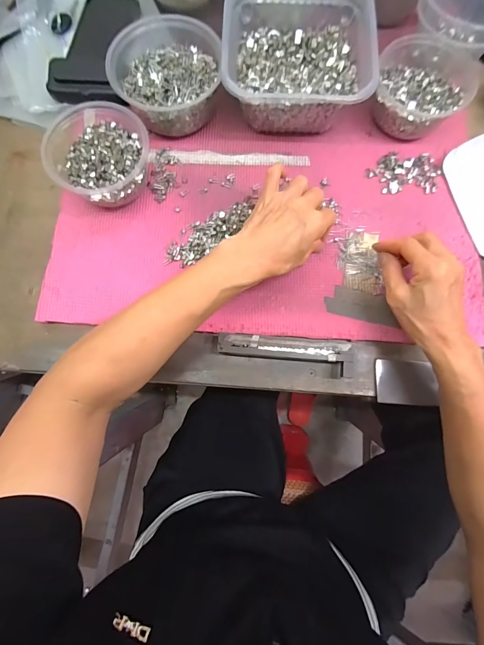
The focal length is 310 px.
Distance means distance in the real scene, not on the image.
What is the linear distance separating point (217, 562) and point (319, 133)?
1.654 feet

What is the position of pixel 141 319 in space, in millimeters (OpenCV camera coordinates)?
(-89, -3, 278)

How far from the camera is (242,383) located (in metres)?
0.369

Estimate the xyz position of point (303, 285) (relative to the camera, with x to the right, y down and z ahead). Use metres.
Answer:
(0.073, -0.045, 0.377)

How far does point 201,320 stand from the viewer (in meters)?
0.301

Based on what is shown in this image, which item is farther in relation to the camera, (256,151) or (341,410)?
(341,410)

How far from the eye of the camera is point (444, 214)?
1.296 ft

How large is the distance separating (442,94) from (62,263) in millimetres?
514

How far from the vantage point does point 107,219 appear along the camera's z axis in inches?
15.59

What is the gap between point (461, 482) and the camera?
0.300 m

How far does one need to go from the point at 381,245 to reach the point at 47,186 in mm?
417

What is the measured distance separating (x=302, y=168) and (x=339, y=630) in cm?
47.3

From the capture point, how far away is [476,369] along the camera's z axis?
0.954ft

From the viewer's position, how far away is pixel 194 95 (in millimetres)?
367

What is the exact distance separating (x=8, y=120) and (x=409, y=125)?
0.537 meters

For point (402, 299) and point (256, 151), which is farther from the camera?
point (256, 151)

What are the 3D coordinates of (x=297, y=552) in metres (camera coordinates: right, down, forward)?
(0.060, 0.248, 0.339)

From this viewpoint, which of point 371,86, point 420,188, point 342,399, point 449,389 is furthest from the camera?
point 342,399

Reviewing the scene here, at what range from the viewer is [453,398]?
29.6 cm

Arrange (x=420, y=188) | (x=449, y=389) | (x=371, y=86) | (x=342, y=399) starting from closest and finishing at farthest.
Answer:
1. (x=449, y=389)
2. (x=371, y=86)
3. (x=420, y=188)
4. (x=342, y=399)

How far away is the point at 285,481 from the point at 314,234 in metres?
0.459

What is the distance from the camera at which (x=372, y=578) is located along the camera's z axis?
0.438m
